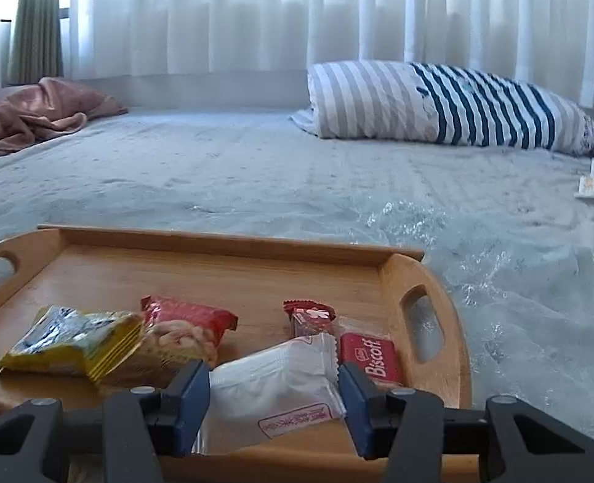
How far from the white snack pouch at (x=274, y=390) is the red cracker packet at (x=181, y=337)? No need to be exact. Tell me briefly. About 118 mm.
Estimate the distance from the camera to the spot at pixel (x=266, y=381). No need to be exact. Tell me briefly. Maybe 133 mm.
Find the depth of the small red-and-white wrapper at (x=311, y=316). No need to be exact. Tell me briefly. Maybe 300 mm.
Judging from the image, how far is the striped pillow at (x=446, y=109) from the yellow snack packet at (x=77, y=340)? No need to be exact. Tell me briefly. Just about 1145 mm.
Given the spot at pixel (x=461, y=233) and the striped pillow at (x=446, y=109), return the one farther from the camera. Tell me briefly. The striped pillow at (x=446, y=109) sits farther back.
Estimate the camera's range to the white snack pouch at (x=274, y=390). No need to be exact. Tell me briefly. Estimated at 131 mm.
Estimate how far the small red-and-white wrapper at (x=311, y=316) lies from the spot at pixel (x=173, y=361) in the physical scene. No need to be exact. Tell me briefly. ~106 mm
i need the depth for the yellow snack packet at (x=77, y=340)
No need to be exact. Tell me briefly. About 239 mm.
